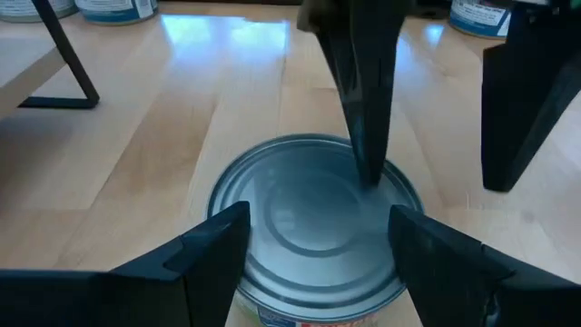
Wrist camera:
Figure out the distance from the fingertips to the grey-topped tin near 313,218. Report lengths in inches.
Around 0.2 in, I'd say.
